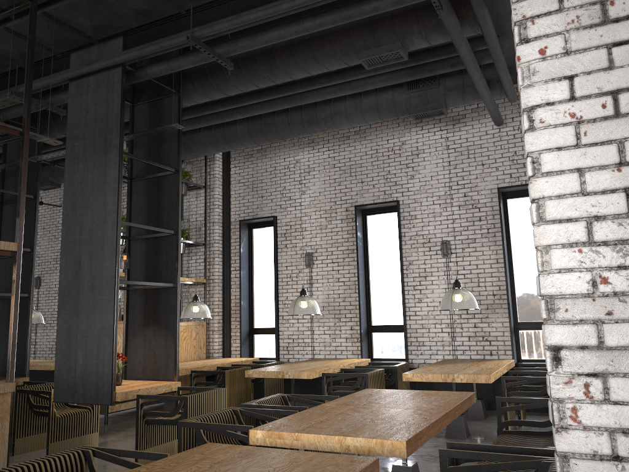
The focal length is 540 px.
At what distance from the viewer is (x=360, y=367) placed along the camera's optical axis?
7938 mm

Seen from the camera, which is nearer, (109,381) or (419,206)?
(109,381)

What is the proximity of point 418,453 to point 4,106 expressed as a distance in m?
5.08

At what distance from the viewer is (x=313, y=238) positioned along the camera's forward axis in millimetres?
9864

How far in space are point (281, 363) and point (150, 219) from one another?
3.74 m

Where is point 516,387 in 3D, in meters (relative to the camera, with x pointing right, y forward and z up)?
(2.43, 6.54, -1.95)

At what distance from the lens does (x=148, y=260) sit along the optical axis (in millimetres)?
6722

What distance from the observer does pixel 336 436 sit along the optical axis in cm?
311

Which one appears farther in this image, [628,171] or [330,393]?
[330,393]

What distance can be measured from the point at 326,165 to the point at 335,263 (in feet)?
5.91

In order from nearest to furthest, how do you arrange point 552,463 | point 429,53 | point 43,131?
point 552,463 → point 429,53 → point 43,131

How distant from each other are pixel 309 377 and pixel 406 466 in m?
2.73

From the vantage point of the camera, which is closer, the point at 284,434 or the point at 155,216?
the point at 284,434

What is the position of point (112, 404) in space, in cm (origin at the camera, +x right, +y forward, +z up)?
(-200, 538, -177)

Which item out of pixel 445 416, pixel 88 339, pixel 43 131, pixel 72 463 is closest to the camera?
pixel 72 463

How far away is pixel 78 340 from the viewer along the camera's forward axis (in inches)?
224

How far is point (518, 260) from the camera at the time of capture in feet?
28.0

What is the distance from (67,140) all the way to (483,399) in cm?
672

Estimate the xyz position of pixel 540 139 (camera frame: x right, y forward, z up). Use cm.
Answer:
(65, 157, 25)

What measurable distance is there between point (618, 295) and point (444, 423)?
2532 mm

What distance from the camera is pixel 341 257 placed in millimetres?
9573

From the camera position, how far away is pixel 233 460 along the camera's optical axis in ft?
8.67

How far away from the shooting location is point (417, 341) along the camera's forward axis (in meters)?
8.78
